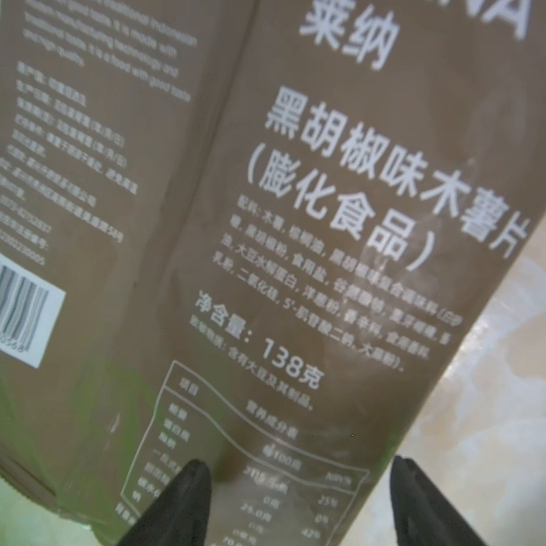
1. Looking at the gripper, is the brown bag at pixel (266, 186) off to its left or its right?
Left!
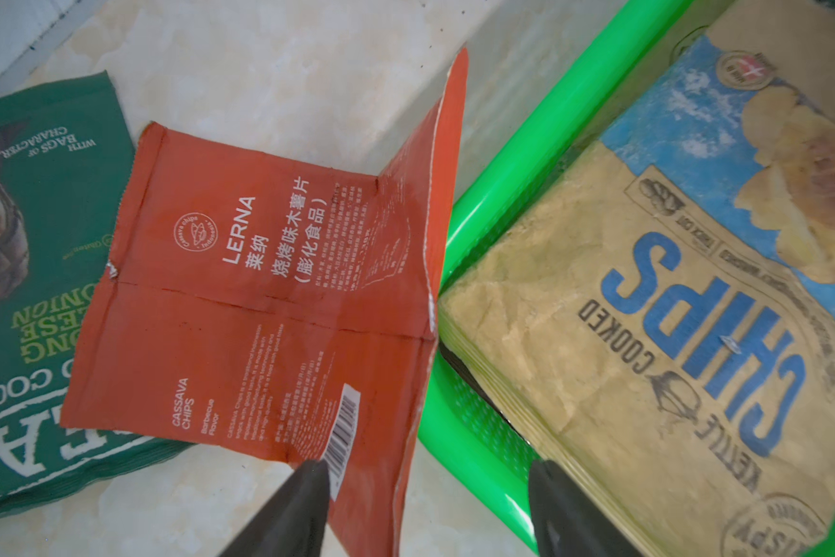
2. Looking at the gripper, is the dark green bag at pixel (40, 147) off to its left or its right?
Left!
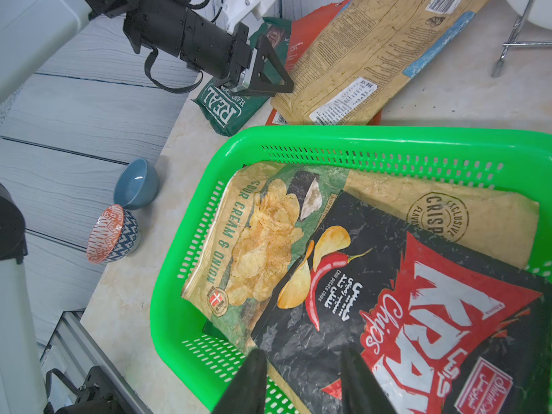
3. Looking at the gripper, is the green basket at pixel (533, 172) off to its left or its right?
Right!
